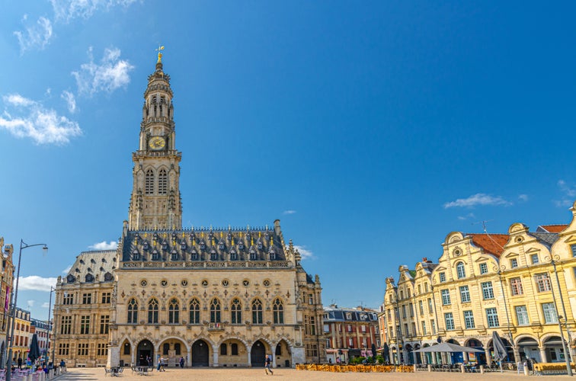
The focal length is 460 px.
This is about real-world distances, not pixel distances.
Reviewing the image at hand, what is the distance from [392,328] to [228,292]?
78.8 ft

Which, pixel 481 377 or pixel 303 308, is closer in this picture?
pixel 481 377

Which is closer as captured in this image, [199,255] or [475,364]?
[475,364]

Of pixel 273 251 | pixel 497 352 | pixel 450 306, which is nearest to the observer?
pixel 497 352

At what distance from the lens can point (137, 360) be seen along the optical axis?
171ft

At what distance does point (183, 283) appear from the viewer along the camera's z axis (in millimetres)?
54844

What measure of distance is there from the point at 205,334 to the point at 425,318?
25505 millimetres

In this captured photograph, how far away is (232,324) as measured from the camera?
176 ft

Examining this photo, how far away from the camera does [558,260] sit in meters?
39.8

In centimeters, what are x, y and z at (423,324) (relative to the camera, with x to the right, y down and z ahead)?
(1592, 1574, 5434)

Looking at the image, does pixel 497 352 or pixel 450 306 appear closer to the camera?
pixel 497 352

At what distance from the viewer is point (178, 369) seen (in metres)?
46.4

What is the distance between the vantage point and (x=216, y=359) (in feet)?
171

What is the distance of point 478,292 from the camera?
46.6 meters

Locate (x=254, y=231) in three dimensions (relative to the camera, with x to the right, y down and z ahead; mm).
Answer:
(-4595, 5525, 62562)

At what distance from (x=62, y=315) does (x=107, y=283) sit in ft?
23.7

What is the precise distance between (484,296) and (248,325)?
25.9 m

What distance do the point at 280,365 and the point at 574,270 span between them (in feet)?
105

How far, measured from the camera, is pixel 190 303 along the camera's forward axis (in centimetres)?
5409

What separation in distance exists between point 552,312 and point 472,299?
8.28m

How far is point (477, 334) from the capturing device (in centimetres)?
4581

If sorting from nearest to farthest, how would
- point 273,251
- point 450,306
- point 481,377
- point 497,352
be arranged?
point 481,377 < point 497,352 < point 450,306 < point 273,251

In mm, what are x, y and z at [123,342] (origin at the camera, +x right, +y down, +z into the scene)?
(-18639, 17175, 52156)
